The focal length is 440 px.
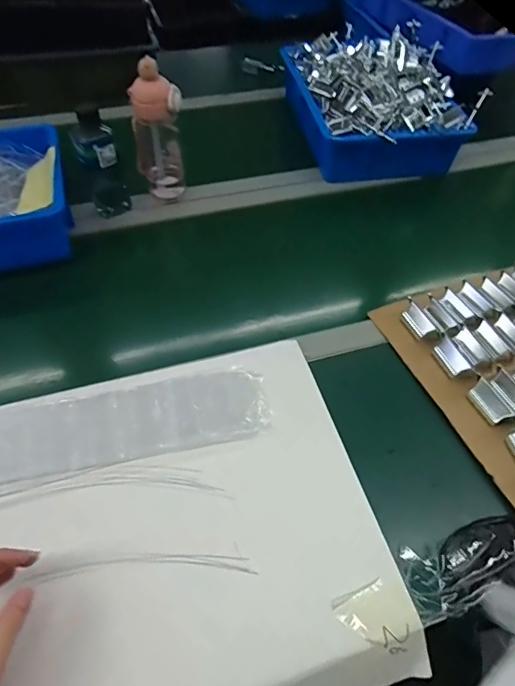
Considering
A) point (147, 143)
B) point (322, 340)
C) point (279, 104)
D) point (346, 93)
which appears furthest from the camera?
point (279, 104)

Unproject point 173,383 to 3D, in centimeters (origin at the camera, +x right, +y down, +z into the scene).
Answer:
(-9.6, 4.6, 49.9)

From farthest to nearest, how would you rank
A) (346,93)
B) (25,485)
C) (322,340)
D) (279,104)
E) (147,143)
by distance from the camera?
(279,104) > (346,93) > (147,143) > (322,340) > (25,485)

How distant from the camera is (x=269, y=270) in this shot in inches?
37.31

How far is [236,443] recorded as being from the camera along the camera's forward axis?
1.594 feet

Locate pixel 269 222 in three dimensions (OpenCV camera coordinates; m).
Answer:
(0.023, -0.227, 0.824)

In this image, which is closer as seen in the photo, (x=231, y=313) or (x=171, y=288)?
(x=171, y=288)

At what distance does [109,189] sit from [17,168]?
0.146m

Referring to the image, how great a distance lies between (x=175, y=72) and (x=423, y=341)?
3.477 ft

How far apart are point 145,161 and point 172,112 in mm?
109

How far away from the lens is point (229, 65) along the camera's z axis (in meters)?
1.295

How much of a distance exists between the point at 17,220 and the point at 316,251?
55.8 centimetres

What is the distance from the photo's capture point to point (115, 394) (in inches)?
19.51

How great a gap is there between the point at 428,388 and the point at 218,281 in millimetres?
532

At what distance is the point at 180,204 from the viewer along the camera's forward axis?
738mm

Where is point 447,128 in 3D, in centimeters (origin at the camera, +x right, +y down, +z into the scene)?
(33.2, -37.4, 76.5)

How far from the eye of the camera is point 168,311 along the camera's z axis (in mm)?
946

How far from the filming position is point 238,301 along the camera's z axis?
3.299 ft

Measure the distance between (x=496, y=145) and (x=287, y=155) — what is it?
44.7cm

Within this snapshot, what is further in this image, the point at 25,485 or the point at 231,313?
the point at 231,313

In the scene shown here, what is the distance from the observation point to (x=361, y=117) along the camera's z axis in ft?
2.544

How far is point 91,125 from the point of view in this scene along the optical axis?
2.094 feet

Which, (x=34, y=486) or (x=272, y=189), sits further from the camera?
(x=272, y=189)
